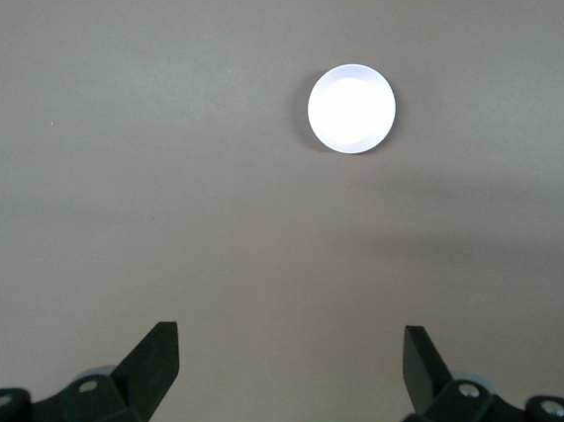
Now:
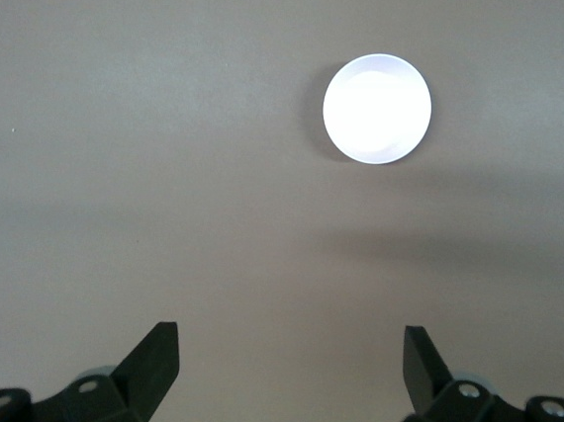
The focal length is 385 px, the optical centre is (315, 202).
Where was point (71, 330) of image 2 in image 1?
[95, 294]
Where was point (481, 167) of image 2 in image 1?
[440, 158]
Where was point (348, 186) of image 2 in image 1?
[330, 172]
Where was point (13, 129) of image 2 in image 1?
[52, 123]
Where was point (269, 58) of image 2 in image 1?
[265, 66]
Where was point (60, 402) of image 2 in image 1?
on the gripper
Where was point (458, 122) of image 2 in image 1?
[421, 120]
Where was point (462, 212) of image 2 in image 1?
[425, 196]
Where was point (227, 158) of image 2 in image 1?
[229, 148]
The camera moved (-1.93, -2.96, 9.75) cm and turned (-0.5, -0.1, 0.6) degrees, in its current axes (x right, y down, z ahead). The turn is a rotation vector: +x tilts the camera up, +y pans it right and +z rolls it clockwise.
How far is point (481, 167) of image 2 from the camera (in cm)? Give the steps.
Same point in image 1: (440, 158)
Lens distortion: small
With the camera's turn undone = (440, 158) rotated by (0.5, 0.1, -0.6) degrees = (440, 153)
Shift in x = 440 - 481 = -41 px
Pixels from centre = 440 - 315 = 125 px
Depth = (focal length × move right - pixels from centre × move ahead) / shift = (385 × (-1.93) - 125 × 9.75) / (-41) = (-743.05 - 1218.75) / (-41) = -1961.8 / (-41) = 47.8 cm
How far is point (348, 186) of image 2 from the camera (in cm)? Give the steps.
Same point in image 1: (330, 172)
Lens distortion: small
With the camera's turn undone = (330, 172) rotated by (0.5, 0.1, -0.6) degrees = (330, 168)
Shift in x = 330 - 348 = -18 px
Pixels from centre = 330 - 315 = 15 px
Depth = (focal length × move right - pixels from centre × move ahead) / shift = (385 × (-1.93) - 15 × 9.75) / (-18) = (-743.05 - 146.25) / (-18) = -889.3 / (-18) = 49.4 cm
